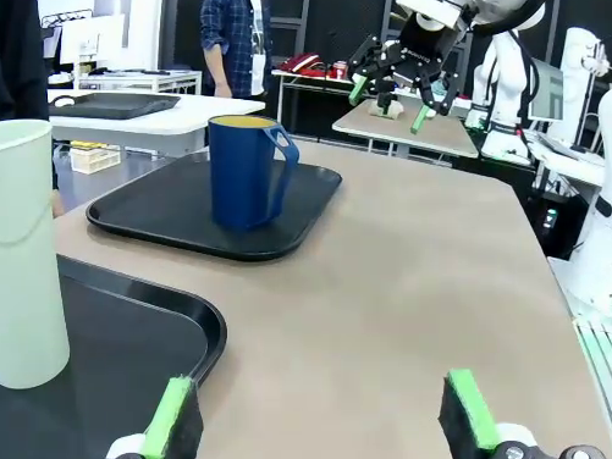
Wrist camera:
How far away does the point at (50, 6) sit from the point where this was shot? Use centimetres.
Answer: Approx. 472.3 centimetres
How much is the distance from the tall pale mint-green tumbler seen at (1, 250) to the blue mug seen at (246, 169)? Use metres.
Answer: Approx. 0.292 metres
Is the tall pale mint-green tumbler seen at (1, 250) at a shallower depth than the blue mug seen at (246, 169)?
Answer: Yes
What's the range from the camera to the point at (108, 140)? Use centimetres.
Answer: Approx. 106.0 centimetres
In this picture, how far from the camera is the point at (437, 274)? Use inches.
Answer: Approx. 17.8 inches
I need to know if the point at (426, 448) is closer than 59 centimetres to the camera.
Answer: Yes
